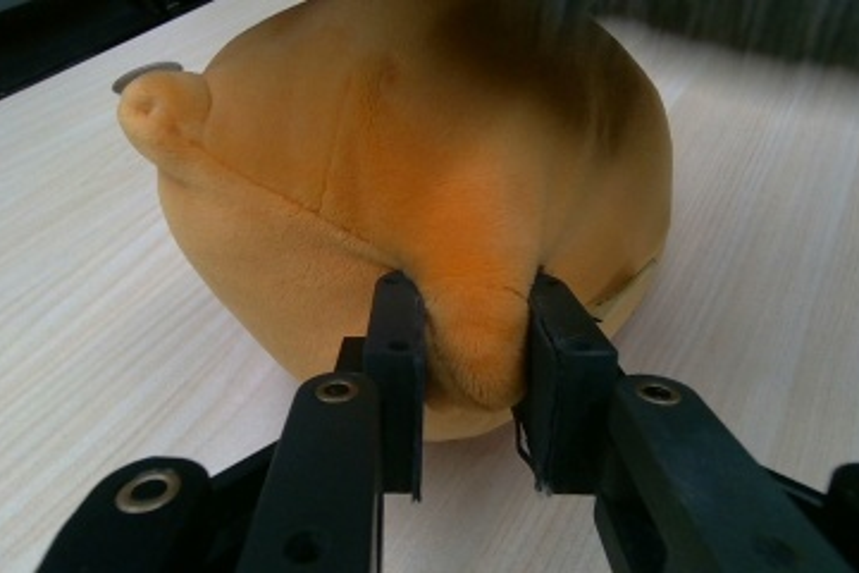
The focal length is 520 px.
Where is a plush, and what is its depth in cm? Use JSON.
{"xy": [423, 137], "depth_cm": 9.8}
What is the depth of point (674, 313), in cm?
17.9
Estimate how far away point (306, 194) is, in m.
0.094
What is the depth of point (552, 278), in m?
0.096
